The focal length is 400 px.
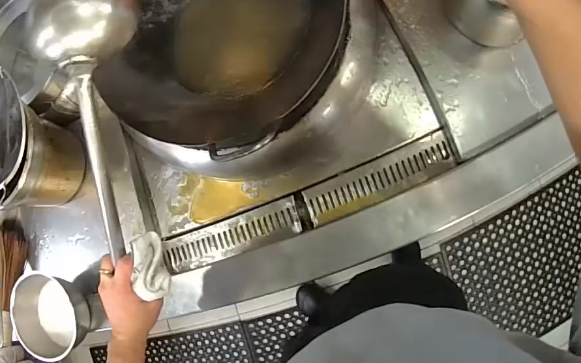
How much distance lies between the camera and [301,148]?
26.41 inches

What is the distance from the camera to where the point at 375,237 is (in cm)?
61.8

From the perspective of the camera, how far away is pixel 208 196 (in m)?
0.734

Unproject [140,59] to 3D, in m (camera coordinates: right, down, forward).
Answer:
(-0.253, -0.210, 0.632)

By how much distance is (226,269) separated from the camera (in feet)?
2.110

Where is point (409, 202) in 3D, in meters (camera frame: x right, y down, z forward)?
(0.190, 0.037, 0.612)

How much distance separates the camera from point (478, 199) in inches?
23.06

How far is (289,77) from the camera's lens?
56.8 centimetres

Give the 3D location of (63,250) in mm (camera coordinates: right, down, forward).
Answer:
(-474, 162, 752)

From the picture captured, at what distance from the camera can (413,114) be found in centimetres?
66.7

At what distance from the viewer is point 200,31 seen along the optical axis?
0.634 meters

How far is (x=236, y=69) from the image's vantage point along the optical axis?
2.018ft
